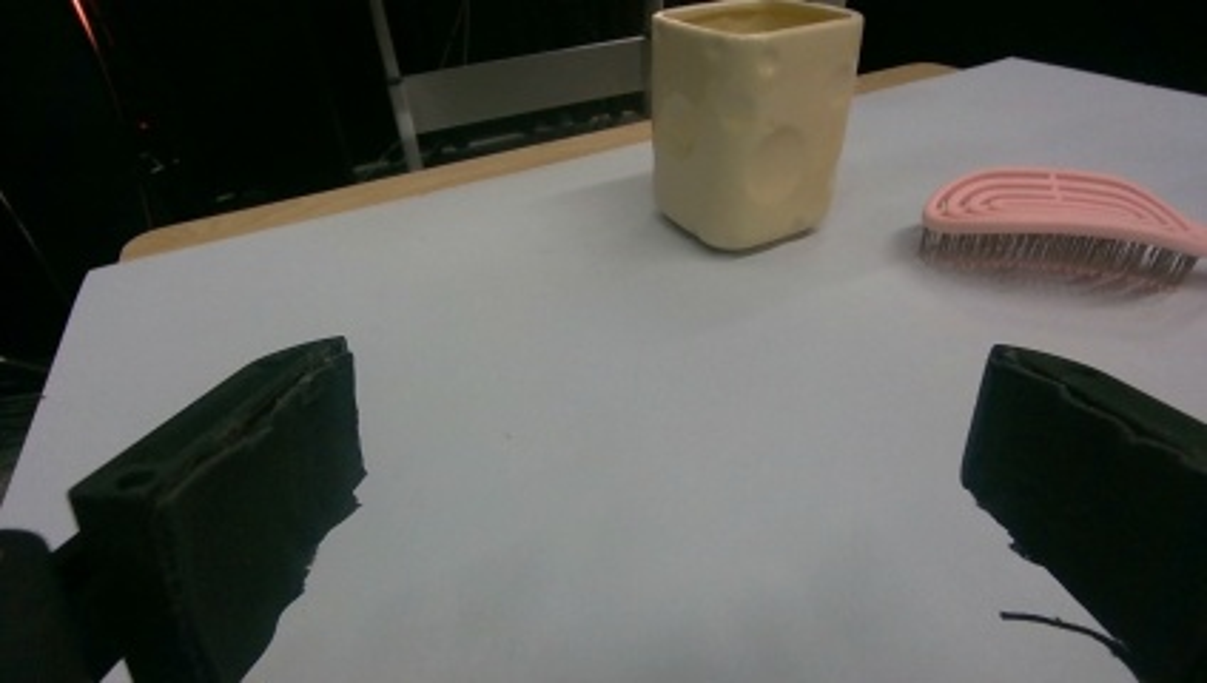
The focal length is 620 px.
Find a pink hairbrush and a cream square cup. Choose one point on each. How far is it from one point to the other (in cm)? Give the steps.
Pink hairbrush: pixel (1080, 223), depth ≈ 27.6 cm
Cream square cup: pixel (755, 61), depth ≈ 27.1 cm
Gap across the image ≈ 16.3 cm
Depth gap = 27.6 − 27.1 = 0.5 cm
Straight-line distance = √(gap across the image² + depth gap²) = √(16.3² + 0.5²) = 16.3 cm
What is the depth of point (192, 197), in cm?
156.8
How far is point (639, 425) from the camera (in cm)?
23.8
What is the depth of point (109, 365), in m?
0.29
